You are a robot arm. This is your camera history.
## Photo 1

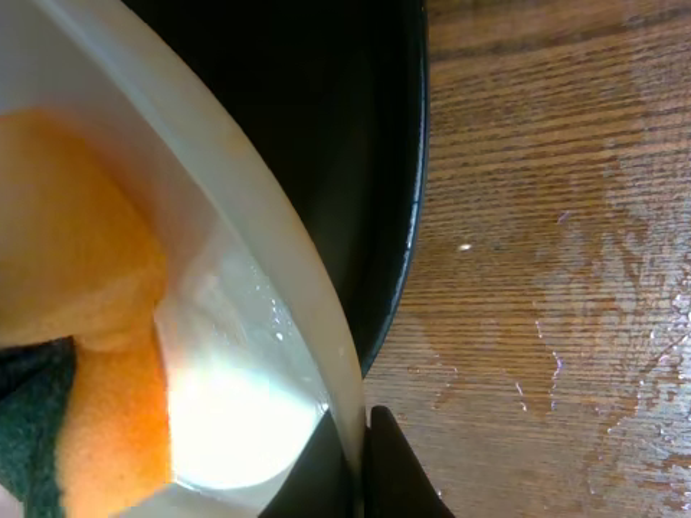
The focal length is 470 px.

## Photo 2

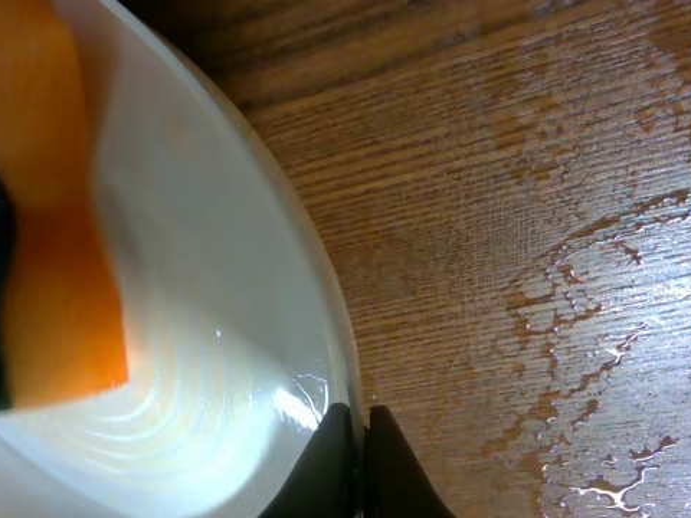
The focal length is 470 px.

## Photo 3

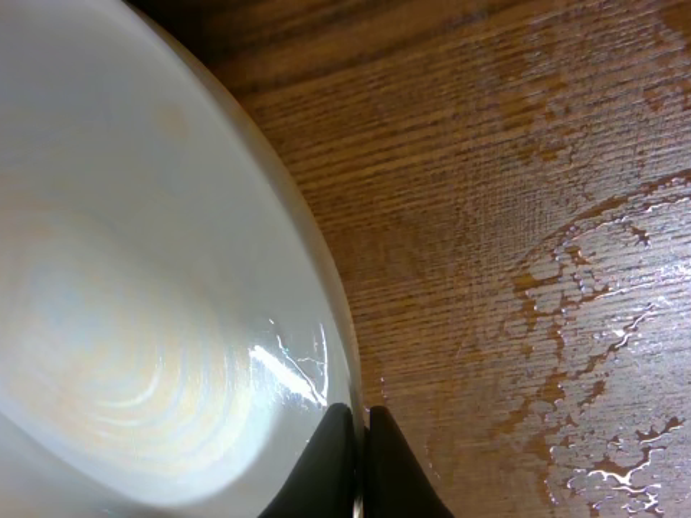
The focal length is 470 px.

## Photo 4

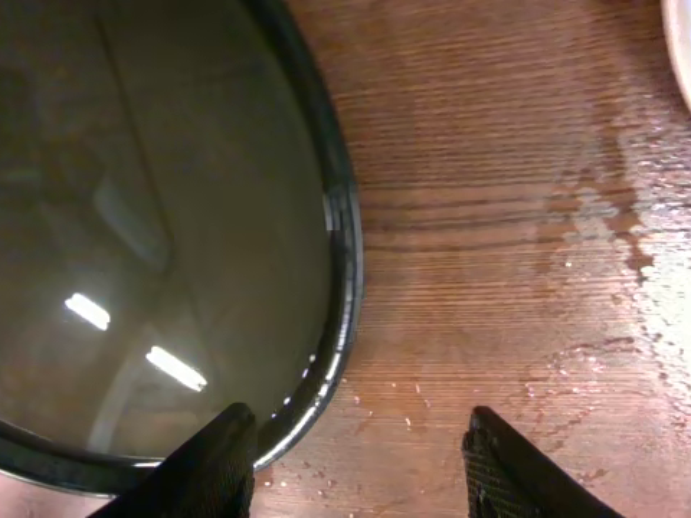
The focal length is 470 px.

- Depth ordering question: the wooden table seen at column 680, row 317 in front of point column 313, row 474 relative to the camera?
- Yes.
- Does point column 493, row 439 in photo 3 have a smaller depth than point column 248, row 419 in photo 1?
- No.
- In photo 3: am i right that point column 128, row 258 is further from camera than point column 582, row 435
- No.
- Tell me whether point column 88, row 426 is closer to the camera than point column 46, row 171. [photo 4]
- No.
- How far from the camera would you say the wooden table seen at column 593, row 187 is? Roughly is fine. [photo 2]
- Around 0.12m.
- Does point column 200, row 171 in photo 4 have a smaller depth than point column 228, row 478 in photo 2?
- No.
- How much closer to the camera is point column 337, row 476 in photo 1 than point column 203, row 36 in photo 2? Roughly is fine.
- 0.05m.
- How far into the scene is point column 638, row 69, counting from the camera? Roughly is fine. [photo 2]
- Around 0.11m.
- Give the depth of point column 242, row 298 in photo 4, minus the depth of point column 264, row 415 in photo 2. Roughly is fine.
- 0.10m.
